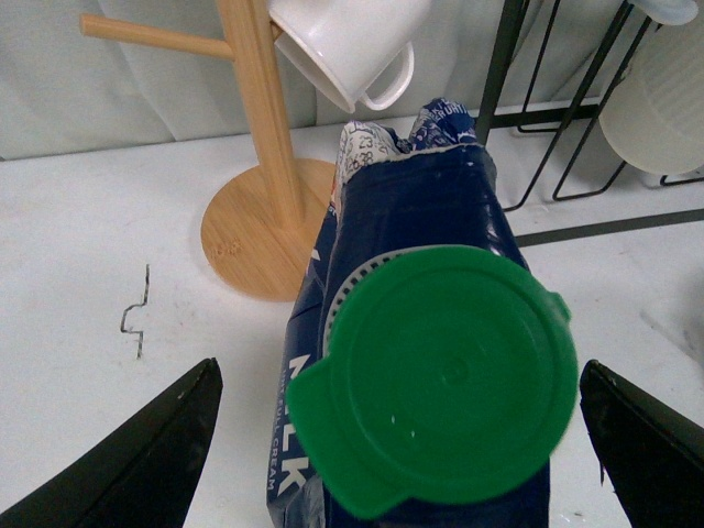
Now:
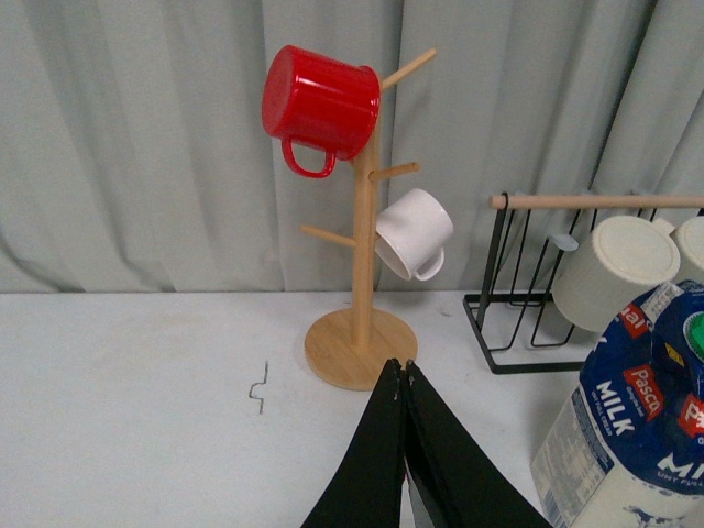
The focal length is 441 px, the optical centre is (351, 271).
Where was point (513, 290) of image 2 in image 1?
[526, 107]
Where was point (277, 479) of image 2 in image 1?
hidden
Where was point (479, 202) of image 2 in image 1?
out of view
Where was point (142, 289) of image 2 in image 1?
out of view
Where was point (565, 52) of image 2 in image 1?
out of view
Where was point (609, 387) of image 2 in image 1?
out of view
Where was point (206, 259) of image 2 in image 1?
[14, 102]
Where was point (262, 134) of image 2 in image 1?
out of view
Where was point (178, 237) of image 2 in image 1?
out of view
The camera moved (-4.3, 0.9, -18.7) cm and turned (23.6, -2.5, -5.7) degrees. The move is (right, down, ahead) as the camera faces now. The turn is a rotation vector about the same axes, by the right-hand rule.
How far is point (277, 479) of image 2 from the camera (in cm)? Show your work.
Match in image 1: hidden, so can't triangulate
Depth: about 36.4 cm
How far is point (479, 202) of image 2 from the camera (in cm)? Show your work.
Match in image 1: out of view, so can't triangulate
Depth: about 50.3 cm
